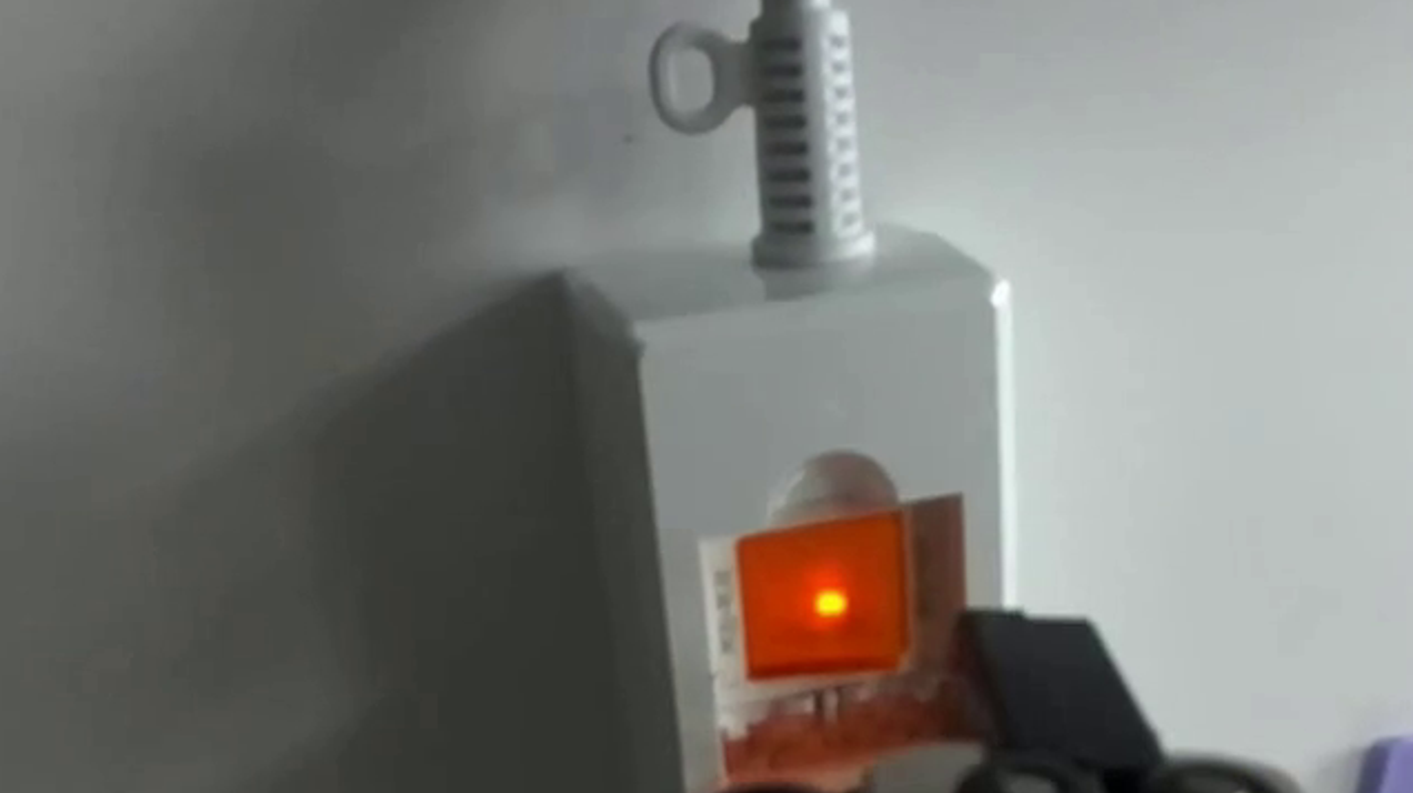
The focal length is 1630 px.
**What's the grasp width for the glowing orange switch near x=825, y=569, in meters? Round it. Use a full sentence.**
To fit around the glowing orange switch near x=825, y=569, the fingers should spread 0.02m.

